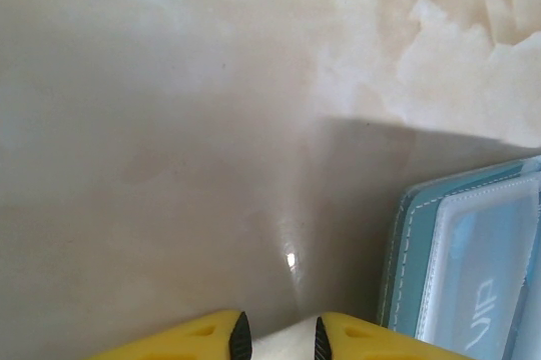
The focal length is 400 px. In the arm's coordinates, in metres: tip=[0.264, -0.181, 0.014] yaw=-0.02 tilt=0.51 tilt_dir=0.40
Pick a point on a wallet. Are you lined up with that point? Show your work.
Wallet: at (494, 277)
Where the gripper would land: (274, 322)
Offset right in the image ≈ 0.058 m
Offset up in the image ≈ 0.007 m
Image right, in the arm's axes = (cos(yaw), sin(yaw)) = (cos(-0.02), sin(-0.02)) = (1.000, -0.020)
Image up, in the arm's axes = (-sin(yaw), cos(yaw)) = (0.020, 1.000)
Move = offset right × image right + offset up × image up = 0.058 × (1.000, -0.020) + 0.007 × (0.020, 1.000) = (0.058, 0.006) m
Goal = tip + move = (0.264, -0.181) + (0.058, 0.006) = (0.322, -0.175) m
Length of the move = √(0.058² + 0.006²) = 0.058 m
Lined up (within 0.02 m)? 0.058 ≥ 0.02, so no
